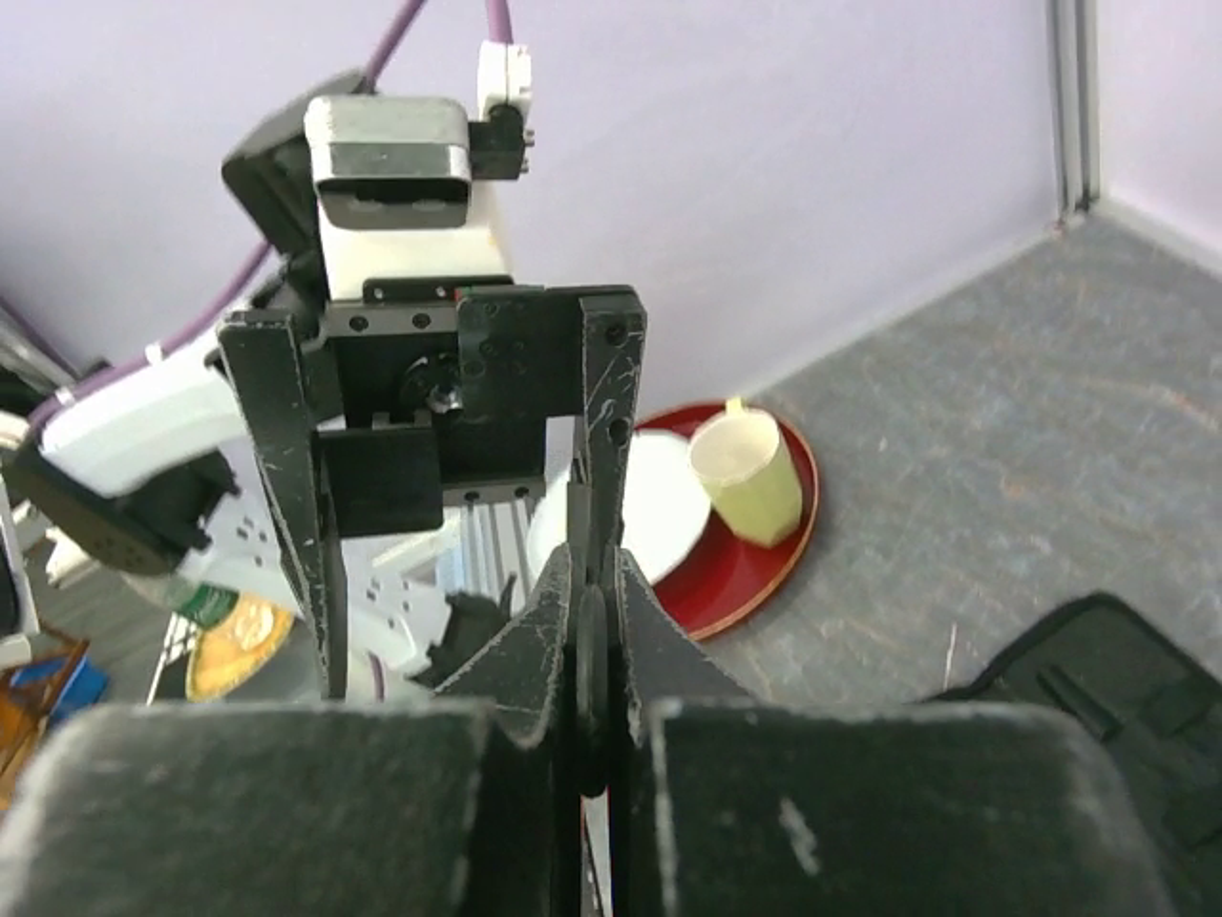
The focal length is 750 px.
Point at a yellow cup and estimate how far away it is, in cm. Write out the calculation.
Pixel: (739, 457)
Endpoints: (717, 414), (786, 538)
Size in pixels = √((786 − 717)² + (538 − 414)²) = 142 px
Actual size ≈ 12.9 cm
Depth = focal length × actual size ÷ size in pixels = 750 × 12.9 ÷ 142 = 68.1 cm
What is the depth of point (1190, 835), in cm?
41.8
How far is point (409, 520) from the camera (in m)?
0.286
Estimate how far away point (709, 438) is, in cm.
65.8
